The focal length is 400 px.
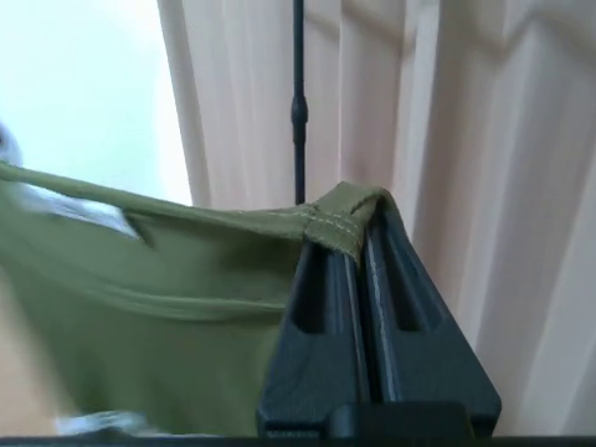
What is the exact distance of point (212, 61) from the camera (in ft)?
4.947

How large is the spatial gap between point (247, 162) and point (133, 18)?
0.825 metres

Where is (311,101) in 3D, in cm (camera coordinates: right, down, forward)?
(3.7, -30.6, 101.8)

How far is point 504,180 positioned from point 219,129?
49.64 inches

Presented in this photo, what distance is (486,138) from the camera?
0.666 meters

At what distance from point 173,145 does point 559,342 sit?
69.61 inches

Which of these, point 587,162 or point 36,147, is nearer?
point 587,162

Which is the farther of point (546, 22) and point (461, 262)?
point (461, 262)

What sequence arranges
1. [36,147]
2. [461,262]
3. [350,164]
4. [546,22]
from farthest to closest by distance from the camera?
[36,147] > [350,164] > [461,262] > [546,22]

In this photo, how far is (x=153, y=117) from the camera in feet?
6.177

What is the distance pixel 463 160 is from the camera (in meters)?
0.724

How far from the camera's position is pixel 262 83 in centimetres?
120.8

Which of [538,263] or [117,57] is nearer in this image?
[538,263]

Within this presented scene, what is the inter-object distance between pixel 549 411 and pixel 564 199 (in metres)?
0.391

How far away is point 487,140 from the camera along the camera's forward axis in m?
0.662

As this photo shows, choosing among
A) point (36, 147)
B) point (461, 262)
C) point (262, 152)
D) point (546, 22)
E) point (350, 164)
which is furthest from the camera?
point (36, 147)

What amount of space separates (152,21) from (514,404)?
186.6 centimetres

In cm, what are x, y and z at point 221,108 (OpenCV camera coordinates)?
(-28.4, -43.5, 156.4)

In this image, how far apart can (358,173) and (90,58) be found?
133.1cm

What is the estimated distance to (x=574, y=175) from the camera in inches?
22.84

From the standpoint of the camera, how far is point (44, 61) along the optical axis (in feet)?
5.317

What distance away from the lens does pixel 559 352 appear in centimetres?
65.8

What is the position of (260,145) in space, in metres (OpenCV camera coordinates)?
(-0.120, -0.257, 1.362)
